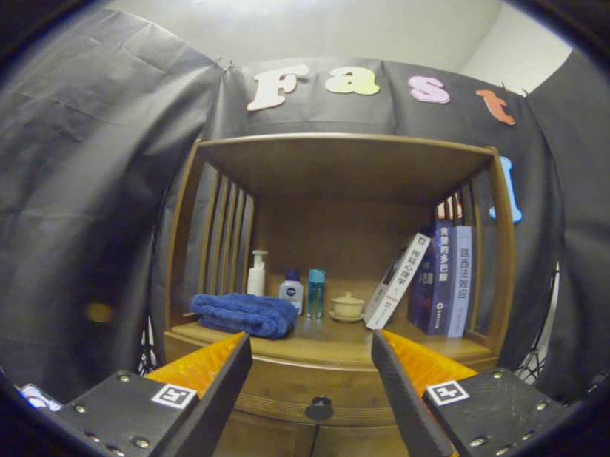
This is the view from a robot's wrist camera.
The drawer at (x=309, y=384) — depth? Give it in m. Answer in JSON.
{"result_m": 0.266}
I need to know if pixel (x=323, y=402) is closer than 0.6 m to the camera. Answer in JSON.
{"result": true}
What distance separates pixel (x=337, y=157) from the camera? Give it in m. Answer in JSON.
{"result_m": 0.439}
